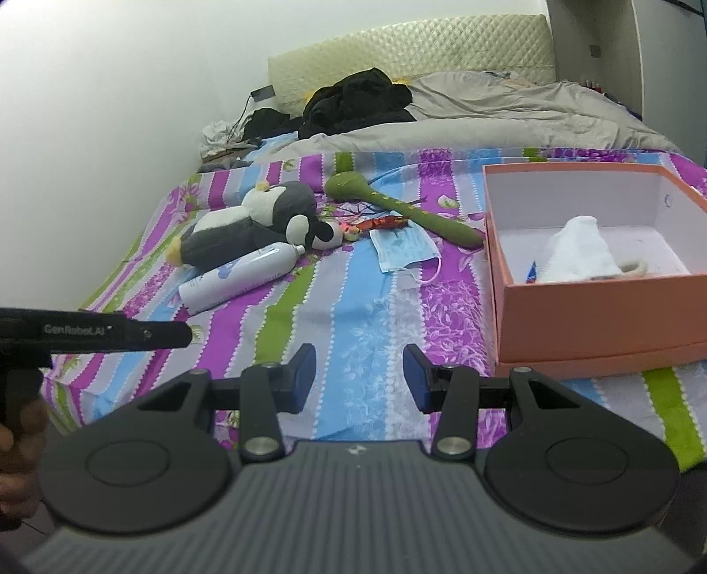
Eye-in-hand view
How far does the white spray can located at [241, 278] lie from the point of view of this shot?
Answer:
52.9cm
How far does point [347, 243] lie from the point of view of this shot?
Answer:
59.1cm
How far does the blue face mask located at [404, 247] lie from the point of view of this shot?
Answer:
53.1cm
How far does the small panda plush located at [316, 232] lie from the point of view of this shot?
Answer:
56.5cm
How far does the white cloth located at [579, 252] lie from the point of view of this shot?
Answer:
31.4cm
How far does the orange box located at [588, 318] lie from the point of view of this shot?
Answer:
22.1cm
